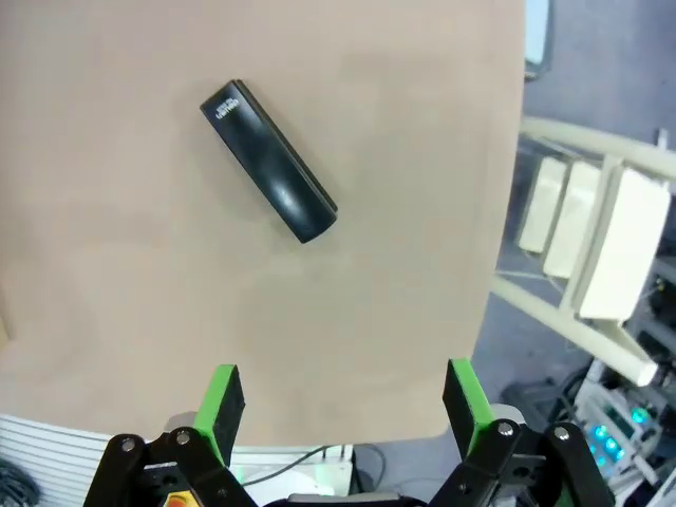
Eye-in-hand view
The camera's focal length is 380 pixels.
[request] Point (267, 489) and point (267, 284): which of them is farther from the lens?
a. point (267, 284)
b. point (267, 489)
[reply] b
[request] Point (424, 123) and point (180, 364): which of them is farther from the lens?
a. point (180, 364)
b. point (424, 123)
[reply] a
[request] Point (507, 473) and point (312, 373): which of them is farther from the lens?
a. point (312, 373)
b. point (507, 473)
[reply] a
